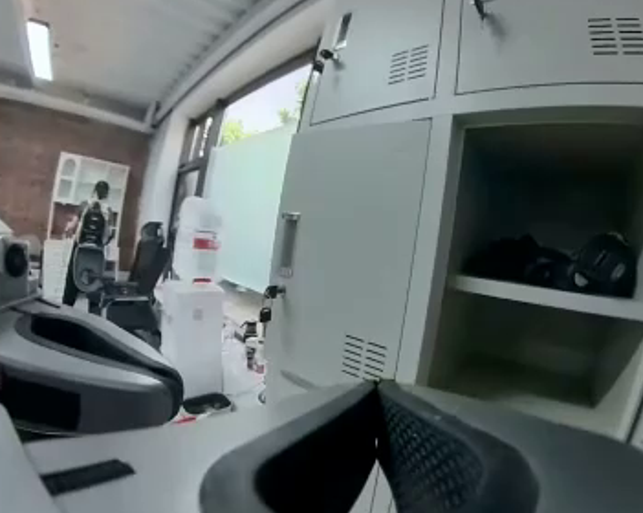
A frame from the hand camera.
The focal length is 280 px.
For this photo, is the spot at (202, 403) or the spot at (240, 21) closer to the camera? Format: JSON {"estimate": "spot at (202, 403)"}
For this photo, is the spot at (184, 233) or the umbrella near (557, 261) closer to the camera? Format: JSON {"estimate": "umbrella near (557, 261)"}
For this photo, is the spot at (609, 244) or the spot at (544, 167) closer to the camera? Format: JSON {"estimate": "spot at (609, 244)"}
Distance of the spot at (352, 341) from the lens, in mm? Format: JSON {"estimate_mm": 386}
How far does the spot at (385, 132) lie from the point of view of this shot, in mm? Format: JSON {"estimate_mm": 363}
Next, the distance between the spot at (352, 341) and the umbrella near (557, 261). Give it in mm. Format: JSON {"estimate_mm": 309}
